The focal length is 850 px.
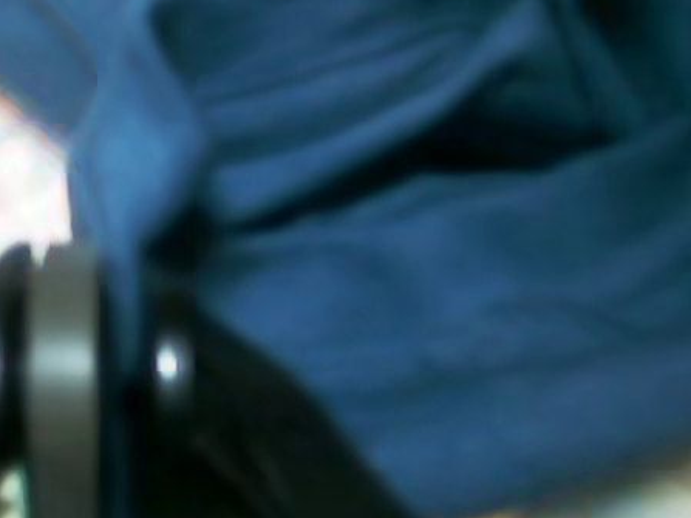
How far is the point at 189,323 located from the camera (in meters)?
0.094

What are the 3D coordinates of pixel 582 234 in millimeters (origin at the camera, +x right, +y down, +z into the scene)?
(51, -5, 219)

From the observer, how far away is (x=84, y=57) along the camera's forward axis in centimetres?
27.7

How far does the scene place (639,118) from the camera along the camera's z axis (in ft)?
0.752

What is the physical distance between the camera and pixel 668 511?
211 mm

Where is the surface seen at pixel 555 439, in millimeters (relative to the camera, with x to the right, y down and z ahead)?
(42, 39, 196)

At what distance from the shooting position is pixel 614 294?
21.5 centimetres

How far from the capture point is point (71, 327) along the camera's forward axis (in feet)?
0.285

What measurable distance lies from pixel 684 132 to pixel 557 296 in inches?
1.82

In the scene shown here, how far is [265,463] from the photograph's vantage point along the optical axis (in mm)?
76

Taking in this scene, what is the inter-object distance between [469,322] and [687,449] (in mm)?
51

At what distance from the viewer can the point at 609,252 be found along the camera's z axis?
0.218 meters

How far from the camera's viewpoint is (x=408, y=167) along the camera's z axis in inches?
8.99

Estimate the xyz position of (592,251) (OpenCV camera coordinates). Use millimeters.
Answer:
(53, -1, 218)

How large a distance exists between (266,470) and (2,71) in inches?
10.49
